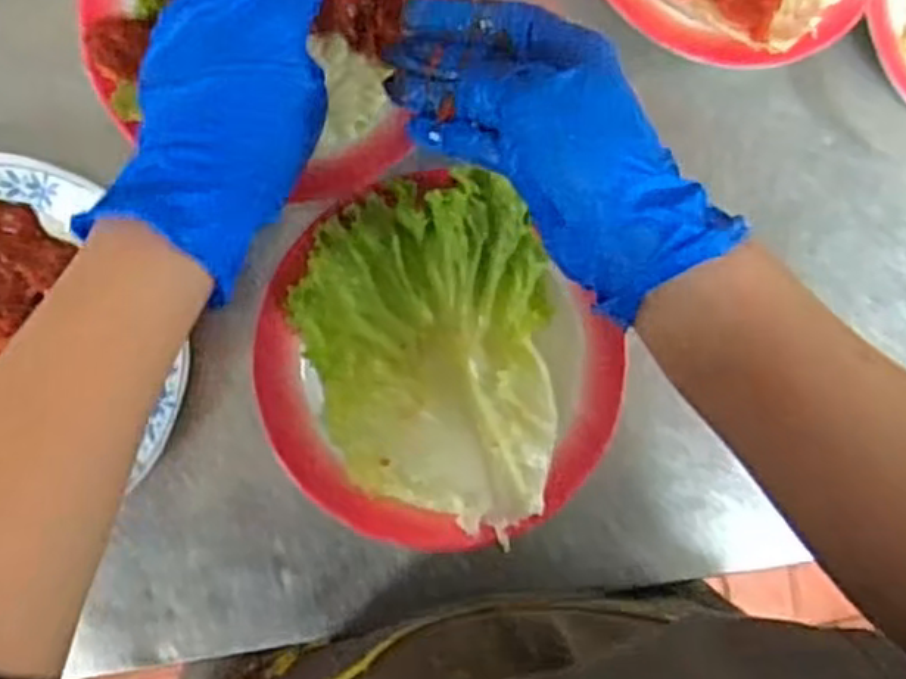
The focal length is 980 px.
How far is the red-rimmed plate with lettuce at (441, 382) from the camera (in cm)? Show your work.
Opposite edges: (438, 167), (438, 552)
True span ≈ 17.9 cm
Span in pixels = 552 − 167 = 385 px
Depth = focal length × true span / span in pixels = 980 × 17.9 / 385 = 45.6 cm
